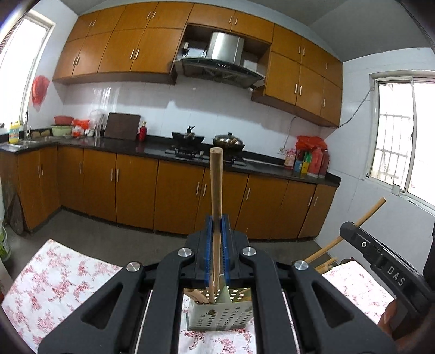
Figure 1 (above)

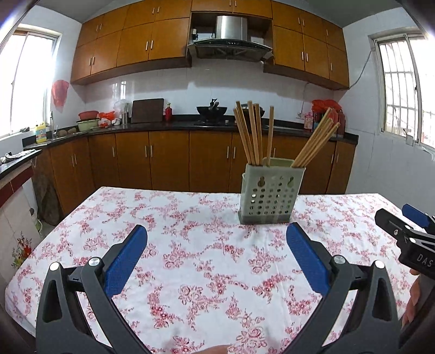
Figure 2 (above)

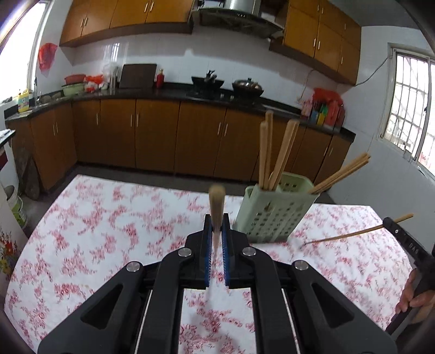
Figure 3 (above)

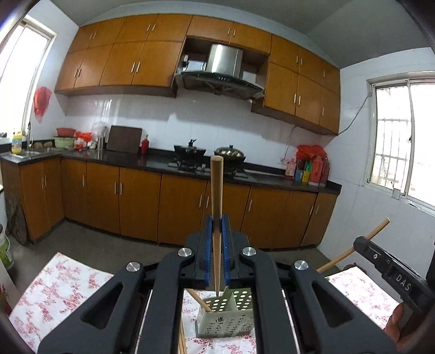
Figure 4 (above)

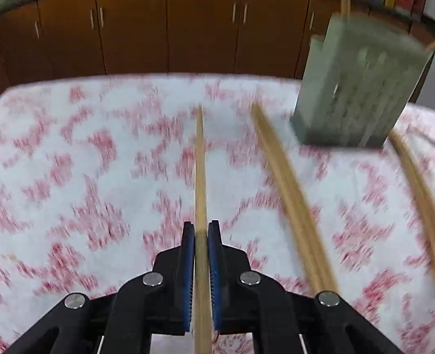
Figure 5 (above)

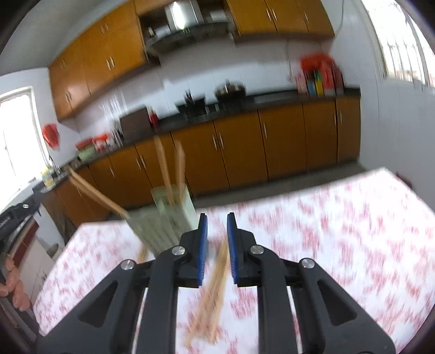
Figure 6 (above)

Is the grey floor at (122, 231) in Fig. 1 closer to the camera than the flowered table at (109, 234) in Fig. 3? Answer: nope
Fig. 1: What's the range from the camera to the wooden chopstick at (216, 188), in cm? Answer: roughly 10 cm
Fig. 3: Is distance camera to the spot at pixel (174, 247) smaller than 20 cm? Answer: nope
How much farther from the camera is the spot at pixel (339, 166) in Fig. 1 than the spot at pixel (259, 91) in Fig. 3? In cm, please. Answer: 21 cm
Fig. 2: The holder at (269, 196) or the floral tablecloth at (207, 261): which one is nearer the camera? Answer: the floral tablecloth
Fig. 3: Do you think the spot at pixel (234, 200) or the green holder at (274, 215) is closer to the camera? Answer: the green holder at (274, 215)
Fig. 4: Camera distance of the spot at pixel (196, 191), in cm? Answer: roughly 137 cm
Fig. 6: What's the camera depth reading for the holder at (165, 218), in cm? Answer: roughly 26 cm
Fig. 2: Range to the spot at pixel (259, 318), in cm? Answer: roughly 16 cm
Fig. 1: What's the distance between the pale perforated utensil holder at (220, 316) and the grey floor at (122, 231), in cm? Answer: roughly 145 cm
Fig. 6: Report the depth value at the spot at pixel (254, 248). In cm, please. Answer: roughly 8 cm
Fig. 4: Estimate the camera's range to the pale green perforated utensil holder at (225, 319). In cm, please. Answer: roughly 22 cm
